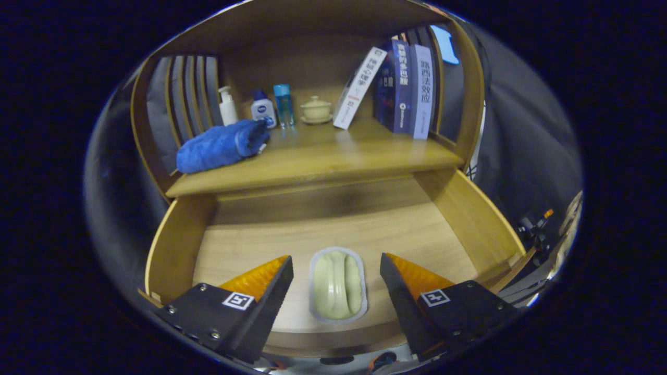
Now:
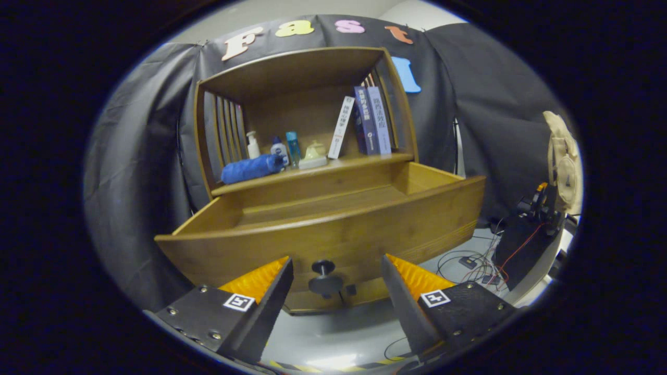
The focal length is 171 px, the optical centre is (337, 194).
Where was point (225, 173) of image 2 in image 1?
[180, 159]
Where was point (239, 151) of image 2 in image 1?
[207, 112]
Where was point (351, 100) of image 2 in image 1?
[382, 53]
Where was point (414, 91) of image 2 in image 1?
[450, 60]
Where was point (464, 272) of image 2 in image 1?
hidden
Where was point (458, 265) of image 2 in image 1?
hidden
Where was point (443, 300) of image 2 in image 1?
on the gripper
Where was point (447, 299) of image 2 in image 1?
on the gripper
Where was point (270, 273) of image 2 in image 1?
on the gripper
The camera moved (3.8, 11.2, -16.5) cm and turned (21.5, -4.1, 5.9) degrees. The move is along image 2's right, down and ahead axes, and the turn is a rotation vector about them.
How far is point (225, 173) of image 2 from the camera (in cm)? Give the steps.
In image 1: (180, 159)
Lens distortion: too large to triangulate
Depth by eye ≈ 39.8 cm
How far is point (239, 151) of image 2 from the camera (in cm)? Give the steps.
In image 1: (207, 112)
Lens distortion: too large to triangulate
Depth by eye ≈ 56.5 cm
